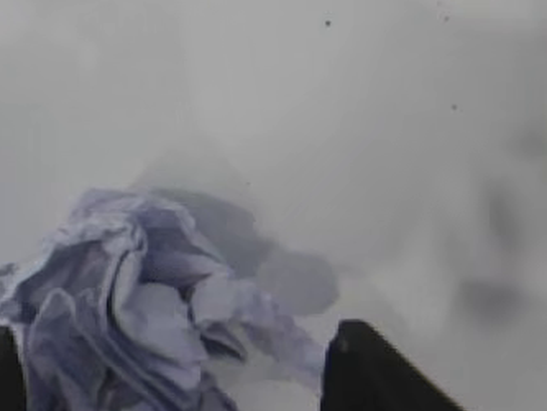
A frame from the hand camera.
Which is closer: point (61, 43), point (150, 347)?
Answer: point (150, 347)
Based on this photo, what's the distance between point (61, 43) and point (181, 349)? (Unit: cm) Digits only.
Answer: 7.3
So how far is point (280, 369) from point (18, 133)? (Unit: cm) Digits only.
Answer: 7.4
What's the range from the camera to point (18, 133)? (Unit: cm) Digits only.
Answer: 16.1
